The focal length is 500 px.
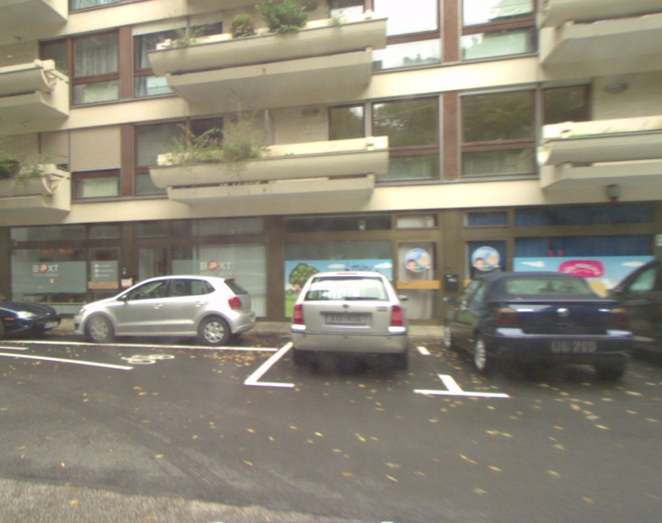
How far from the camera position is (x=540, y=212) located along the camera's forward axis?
12650 millimetres

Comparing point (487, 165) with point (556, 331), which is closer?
point (556, 331)

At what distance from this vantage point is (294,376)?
7.08 metres

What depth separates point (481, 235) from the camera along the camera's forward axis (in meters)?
12.7

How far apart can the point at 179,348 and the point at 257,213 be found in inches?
170

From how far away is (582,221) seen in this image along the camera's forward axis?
12732 millimetres

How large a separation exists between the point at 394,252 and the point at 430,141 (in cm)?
481

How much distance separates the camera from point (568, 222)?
12.8 meters

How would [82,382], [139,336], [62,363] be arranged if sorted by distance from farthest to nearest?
1. [139,336]
2. [62,363]
3. [82,382]

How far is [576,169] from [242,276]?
7.60 metres

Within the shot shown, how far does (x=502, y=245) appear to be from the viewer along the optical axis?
12.8m

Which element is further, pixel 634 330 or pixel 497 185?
pixel 497 185

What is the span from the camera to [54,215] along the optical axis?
13.3 m

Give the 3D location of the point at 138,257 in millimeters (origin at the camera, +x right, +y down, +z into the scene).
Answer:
(-5440, -115, 13234)

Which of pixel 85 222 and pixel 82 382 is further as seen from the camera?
pixel 85 222

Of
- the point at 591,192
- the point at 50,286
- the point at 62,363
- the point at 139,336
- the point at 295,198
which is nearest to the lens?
the point at 62,363

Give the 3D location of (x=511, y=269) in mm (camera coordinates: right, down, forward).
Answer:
(3907, 192, 12731)

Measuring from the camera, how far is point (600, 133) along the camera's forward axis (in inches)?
440

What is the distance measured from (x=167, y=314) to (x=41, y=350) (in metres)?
2.85

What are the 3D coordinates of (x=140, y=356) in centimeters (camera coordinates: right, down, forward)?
(-372, 186, 917)

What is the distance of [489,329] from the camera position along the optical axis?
23.5 ft

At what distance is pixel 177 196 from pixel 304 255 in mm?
3587

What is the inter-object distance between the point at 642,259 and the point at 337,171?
691cm
